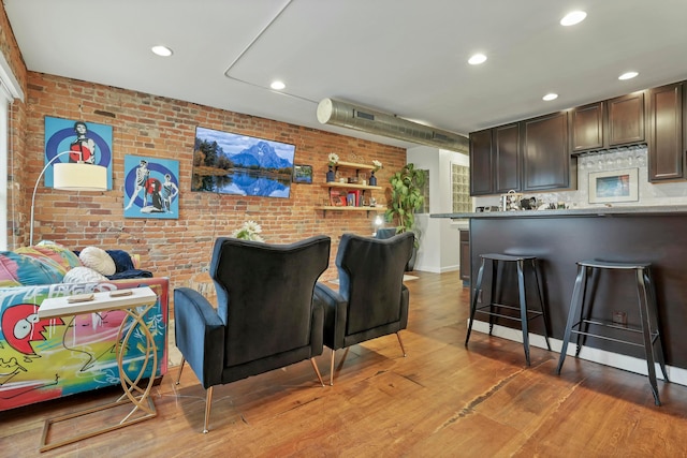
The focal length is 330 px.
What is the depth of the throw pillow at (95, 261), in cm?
304.9
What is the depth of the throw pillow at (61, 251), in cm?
273.4
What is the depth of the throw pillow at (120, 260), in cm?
345.8
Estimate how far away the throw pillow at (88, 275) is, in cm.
215.1
